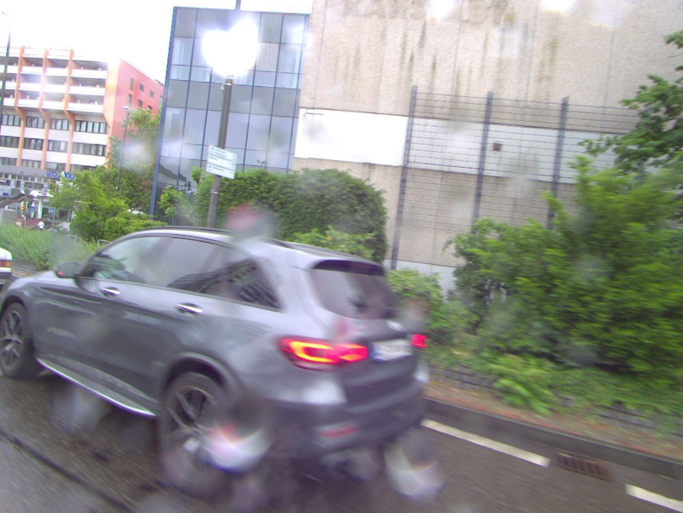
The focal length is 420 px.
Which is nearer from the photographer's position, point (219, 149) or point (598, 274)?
point (598, 274)

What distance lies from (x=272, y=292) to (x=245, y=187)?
1176 centimetres

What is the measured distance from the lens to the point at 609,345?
516 cm

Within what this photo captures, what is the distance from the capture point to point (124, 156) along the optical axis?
1806 inches

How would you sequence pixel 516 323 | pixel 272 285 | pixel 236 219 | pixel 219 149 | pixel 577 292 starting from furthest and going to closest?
1. pixel 236 219
2. pixel 219 149
3. pixel 516 323
4. pixel 577 292
5. pixel 272 285

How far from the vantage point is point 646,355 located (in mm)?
4960

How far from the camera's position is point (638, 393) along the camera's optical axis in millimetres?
4934

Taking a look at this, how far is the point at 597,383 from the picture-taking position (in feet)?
16.9

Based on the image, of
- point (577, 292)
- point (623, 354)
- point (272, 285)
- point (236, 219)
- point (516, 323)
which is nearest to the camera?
point (272, 285)

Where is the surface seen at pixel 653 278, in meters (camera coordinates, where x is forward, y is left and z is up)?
(5.40, -4.11, -0.28)

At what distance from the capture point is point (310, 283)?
8.89ft

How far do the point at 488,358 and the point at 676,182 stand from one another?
313cm

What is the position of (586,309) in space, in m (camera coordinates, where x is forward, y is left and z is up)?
(5.47, -3.25, -0.68)

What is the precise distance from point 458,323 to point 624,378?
2.19 meters

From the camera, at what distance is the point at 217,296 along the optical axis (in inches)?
108

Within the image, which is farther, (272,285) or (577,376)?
(577,376)

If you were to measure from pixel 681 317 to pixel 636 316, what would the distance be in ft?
1.68

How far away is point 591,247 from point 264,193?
33.3 feet

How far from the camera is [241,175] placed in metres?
14.8

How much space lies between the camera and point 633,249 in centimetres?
522

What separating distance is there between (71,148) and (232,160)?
263 ft

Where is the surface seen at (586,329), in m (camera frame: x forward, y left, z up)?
(5.23, -3.12, -0.89)
